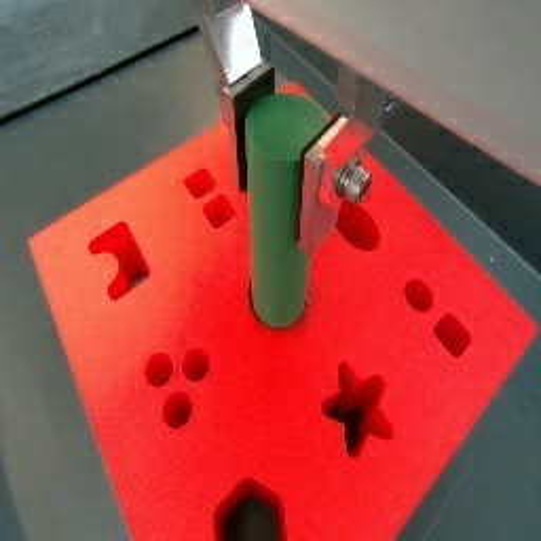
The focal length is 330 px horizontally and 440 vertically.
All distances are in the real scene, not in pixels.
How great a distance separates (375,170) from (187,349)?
0.167 m

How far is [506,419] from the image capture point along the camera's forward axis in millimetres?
222

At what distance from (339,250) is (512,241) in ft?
0.570

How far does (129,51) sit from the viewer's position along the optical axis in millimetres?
360

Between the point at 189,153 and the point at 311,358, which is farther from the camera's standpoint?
the point at 189,153

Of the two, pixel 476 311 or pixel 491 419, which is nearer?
pixel 476 311

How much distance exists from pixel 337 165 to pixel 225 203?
0.135m

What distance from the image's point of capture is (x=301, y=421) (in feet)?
0.554

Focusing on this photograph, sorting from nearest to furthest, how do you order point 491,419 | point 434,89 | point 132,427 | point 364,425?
point 434,89 < point 132,427 < point 364,425 < point 491,419

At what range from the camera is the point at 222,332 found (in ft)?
0.616

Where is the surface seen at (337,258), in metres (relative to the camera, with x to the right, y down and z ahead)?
(0.047, -0.005, 0.211)

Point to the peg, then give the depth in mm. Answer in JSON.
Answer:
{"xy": [280, 212], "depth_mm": 132}

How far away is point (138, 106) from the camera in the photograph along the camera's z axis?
1.097 ft

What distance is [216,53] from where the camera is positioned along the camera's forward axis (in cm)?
12.0

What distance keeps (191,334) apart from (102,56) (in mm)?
288

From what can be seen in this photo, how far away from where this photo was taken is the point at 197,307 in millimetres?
194

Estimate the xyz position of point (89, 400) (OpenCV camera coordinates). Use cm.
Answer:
(-9.0, 5.1, 16.9)

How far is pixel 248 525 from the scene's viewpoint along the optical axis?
176mm
